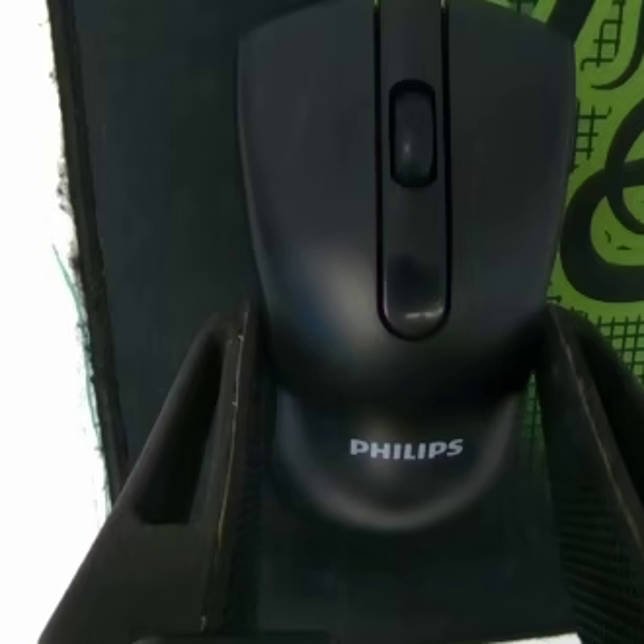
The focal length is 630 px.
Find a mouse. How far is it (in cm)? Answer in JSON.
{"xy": [406, 108], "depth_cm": 9.4}
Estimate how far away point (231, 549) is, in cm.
7.8
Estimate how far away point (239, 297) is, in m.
0.137
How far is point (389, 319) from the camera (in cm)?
10.3
